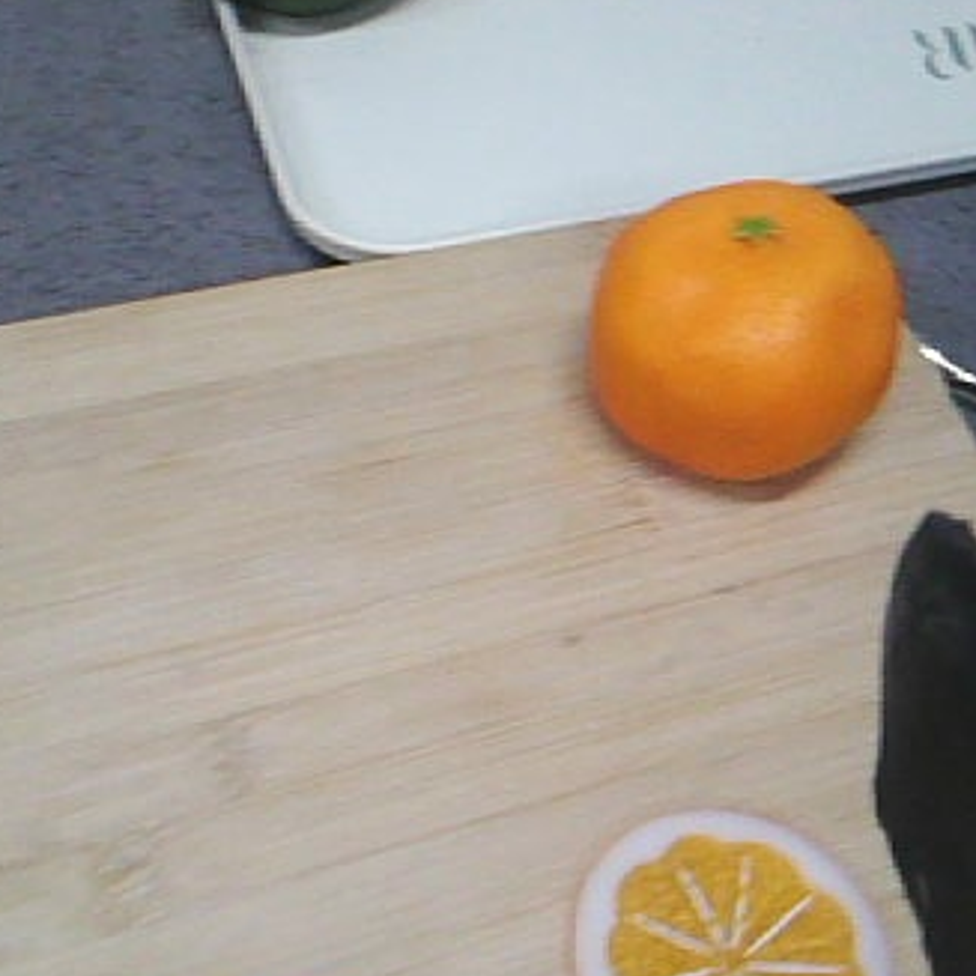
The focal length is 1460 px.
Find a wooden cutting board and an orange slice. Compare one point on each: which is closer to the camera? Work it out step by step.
Wooden cutting board: at (341, 637), depth: about 31.7 cm
Orange slice: at (732, 956), depth: about 26.9 cm
Depths: 26.9 < 31.7
Answer: orange slice
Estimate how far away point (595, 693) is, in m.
0.311
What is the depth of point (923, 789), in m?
0.102
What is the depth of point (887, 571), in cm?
34.0
